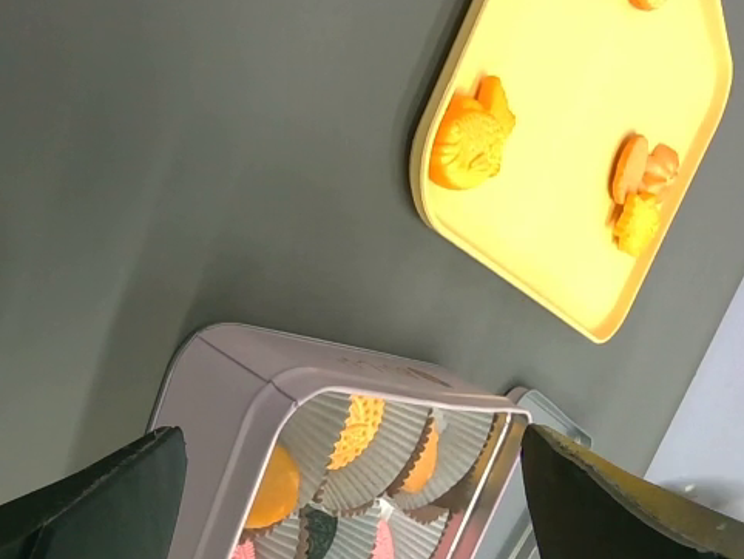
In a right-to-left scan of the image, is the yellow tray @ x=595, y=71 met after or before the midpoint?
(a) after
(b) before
(b)
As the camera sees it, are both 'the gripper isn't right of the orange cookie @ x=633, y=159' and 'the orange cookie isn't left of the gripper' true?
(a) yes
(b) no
(a)
